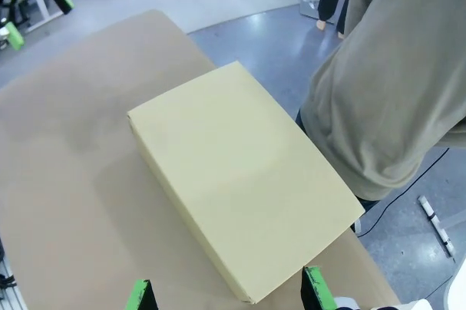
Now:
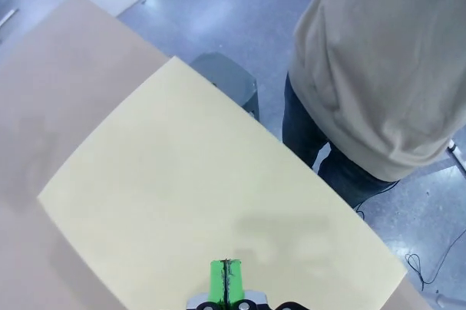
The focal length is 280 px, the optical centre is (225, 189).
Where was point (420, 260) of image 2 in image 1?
out of view
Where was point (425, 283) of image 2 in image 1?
out of view
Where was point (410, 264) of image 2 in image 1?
out of view
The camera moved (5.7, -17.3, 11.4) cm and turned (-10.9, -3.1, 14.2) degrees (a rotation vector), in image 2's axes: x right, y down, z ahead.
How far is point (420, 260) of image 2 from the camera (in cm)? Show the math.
Same point in image 1: out of view, so can't triangulate
Depth by eye ≈ 110.1 cm
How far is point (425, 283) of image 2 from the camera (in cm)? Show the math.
Same point in image 1: out of view, so can't triangulate
Depth by eye ≈ 107.9 cm
